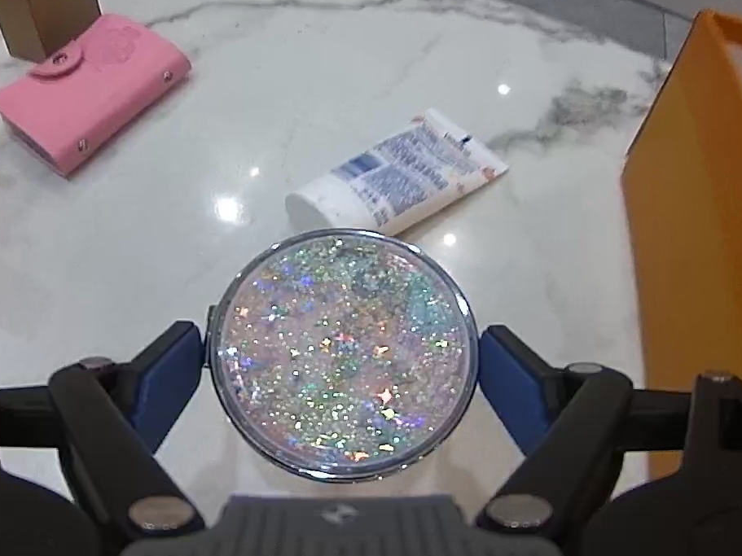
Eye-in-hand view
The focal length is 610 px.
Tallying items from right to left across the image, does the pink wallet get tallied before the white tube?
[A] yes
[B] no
B
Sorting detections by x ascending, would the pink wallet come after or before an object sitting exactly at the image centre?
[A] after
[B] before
B
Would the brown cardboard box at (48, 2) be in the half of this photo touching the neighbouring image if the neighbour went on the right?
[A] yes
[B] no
B
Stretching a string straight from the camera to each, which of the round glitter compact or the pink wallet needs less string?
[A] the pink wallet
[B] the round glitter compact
B
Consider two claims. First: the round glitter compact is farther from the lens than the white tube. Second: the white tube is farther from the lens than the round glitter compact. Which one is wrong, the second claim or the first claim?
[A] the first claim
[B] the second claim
A
